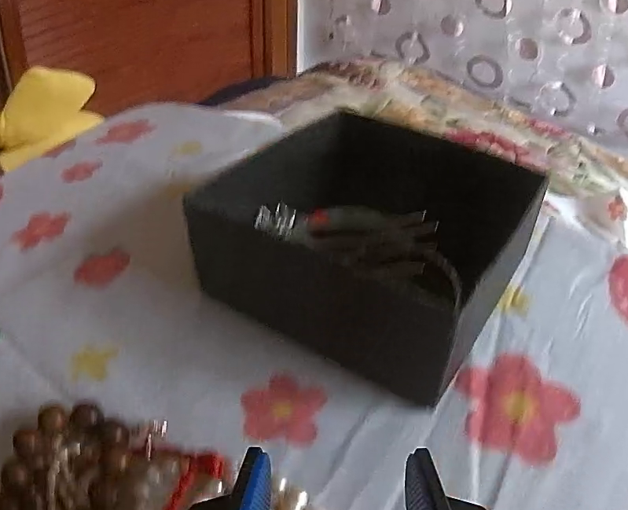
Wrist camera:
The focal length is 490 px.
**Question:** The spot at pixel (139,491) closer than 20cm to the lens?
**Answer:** Yes

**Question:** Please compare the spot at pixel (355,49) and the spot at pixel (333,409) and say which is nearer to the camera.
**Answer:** spot at pixel (333,409)

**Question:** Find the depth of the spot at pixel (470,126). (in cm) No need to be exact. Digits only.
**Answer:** 112

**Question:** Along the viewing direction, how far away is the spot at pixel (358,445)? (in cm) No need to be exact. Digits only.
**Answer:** 17

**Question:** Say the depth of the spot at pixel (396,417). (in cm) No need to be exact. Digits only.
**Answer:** 18

